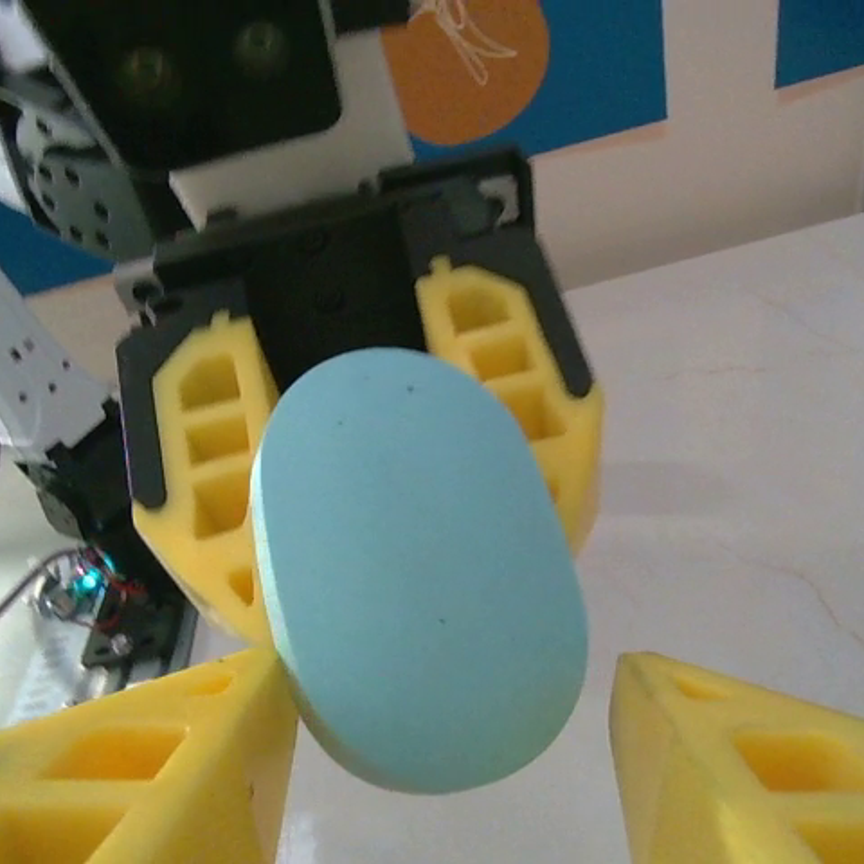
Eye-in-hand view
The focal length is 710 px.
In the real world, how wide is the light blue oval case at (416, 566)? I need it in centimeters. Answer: 3.8 cm
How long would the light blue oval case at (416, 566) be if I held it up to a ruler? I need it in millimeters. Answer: 59 mm
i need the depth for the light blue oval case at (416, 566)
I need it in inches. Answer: 3.4 in
